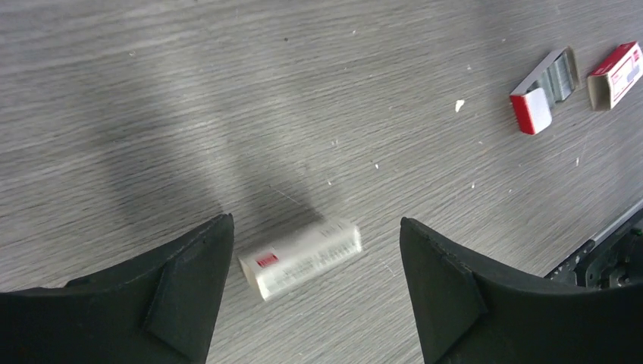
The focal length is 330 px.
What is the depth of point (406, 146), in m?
0.212
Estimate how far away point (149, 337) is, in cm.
7.6
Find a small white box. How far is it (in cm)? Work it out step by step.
Position in the image: (301, 257)
Edge pixels: (246, 280), (357, 227)
Apparent size = √((357 - 246)² + (280 - 227)²) = 123 px
Real size ≈ 6.3 cm
Depth = focal length · real size / apparent size = 330 · 6.3 / 123 = 16.9 cm
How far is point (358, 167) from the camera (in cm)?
19.5
